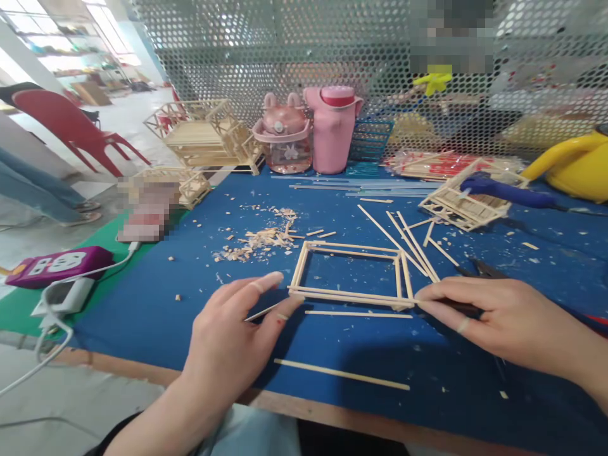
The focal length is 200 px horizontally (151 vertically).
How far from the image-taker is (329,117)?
0.347 meters

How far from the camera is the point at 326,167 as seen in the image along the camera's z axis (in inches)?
17.76

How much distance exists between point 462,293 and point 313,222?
23.3 cm

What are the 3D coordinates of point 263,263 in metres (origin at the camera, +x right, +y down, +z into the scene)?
(-0.060, 0.069, 0.292)

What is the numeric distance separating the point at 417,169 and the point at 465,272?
30.0cm

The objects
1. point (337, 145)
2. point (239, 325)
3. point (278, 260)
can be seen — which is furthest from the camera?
point (337, 145)

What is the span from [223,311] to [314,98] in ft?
1.420

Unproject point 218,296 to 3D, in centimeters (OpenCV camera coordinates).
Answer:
(-8.0, 8.4, 18.8)

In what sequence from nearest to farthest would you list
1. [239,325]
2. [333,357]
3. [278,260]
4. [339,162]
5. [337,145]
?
[239,325] < [333,357] < [278,260] < [337,145] < [339,162]

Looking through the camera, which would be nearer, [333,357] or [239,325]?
[239,325]

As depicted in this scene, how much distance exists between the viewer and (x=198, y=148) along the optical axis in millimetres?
479

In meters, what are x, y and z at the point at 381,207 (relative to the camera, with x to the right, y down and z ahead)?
(0.146, -0.050, 0.374)

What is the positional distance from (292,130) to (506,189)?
14.82 inches

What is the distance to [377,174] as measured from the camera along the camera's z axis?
46.1 centimetres

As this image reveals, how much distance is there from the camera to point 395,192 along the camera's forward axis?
0.409 m

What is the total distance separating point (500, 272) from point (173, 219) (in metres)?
0.538

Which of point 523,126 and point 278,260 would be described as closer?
point 278,260

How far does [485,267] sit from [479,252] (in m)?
0.034

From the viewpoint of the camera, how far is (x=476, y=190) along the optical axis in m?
0.301

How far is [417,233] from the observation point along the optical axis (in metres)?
0.323

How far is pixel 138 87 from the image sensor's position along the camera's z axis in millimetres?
4398

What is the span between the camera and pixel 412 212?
363 mm

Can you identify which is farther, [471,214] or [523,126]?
[523,126]
